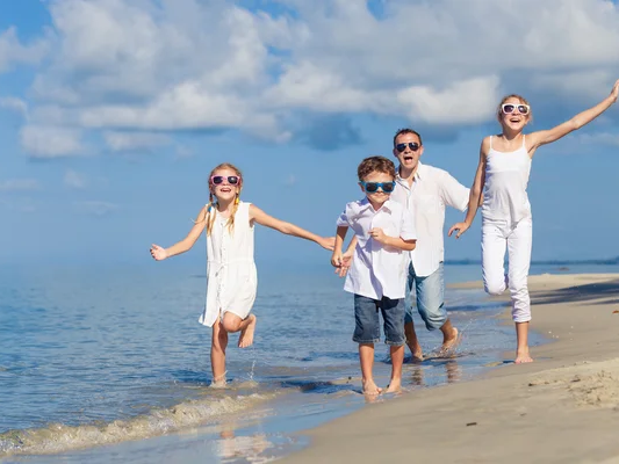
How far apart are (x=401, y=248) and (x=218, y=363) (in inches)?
96.8

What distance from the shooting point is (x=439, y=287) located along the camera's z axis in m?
8.85

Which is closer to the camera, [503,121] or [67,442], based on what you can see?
[67,442]

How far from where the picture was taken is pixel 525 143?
7.98 metres

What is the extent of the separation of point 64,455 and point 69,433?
2.50 ft

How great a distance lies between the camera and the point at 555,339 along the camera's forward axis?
36.9 ft

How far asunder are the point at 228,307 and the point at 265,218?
35.9 inches

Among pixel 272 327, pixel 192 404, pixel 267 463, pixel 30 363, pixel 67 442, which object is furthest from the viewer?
pixel 272 327

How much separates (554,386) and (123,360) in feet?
23.2

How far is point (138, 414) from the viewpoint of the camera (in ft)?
23.7

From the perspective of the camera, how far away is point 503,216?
794 centimetres

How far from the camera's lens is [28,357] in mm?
11710

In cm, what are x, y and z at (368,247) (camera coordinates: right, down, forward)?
(47, 13, 690)

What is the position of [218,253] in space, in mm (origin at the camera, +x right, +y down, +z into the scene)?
(-844, 200, 8002)

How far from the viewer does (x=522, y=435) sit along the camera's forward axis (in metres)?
4.30

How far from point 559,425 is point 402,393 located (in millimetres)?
2339

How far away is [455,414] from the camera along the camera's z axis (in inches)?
198

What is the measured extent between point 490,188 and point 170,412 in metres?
3.51

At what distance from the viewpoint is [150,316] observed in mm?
20252

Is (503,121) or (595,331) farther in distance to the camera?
(595,331)

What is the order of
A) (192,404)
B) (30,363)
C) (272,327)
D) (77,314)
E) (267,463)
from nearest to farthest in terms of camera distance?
(267,463) < (192,404) < (30,363) < (272,327) < (77,314)

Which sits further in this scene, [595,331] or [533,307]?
[533,307]

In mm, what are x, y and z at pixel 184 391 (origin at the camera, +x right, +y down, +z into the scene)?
(-1218, 1551, 8332)
